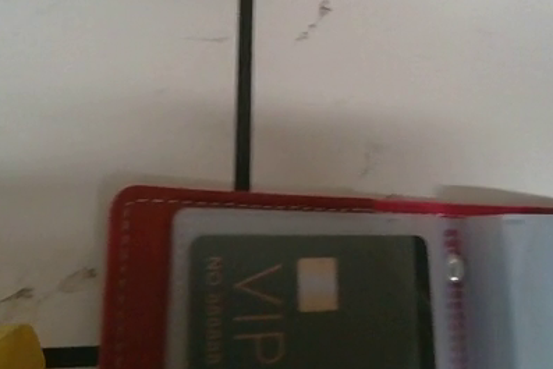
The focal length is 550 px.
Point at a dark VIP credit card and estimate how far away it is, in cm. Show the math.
Pixel: (312, 351)
Endpoints: (188, 359), (433, 359)
Span in pixels = 433 − 188 = 245 px
Physical span ≈ 5.3 cm
Distance from the camera = focal length × physical span ÷ span in pixels = 550 × 5.3 ÷ 245 = 11.9 cm
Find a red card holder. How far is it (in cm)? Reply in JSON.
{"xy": [138, 269], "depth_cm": 11.0}
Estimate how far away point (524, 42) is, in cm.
15.9
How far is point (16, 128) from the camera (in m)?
0.114
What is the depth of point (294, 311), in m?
0.113
